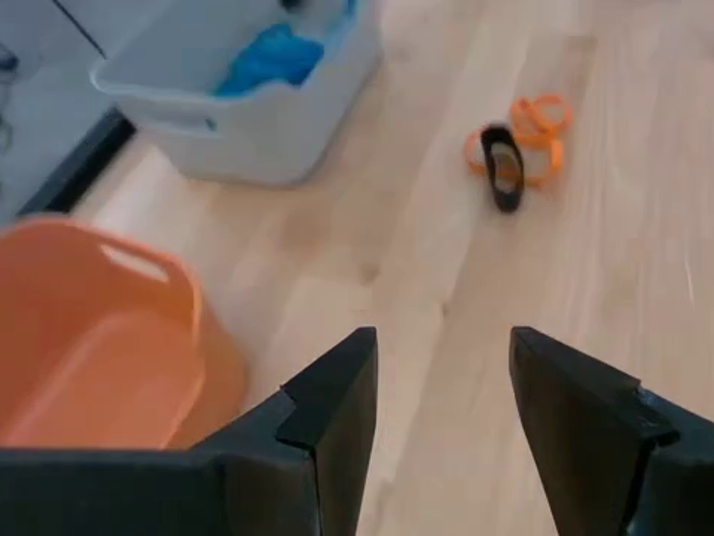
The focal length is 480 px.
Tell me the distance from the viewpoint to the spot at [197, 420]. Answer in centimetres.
22.0cm
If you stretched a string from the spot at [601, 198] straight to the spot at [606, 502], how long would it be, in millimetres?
250mm
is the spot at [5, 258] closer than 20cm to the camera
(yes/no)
no
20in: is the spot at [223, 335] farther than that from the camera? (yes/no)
no
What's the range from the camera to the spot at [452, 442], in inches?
8.8in
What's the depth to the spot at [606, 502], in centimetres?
6.4cm
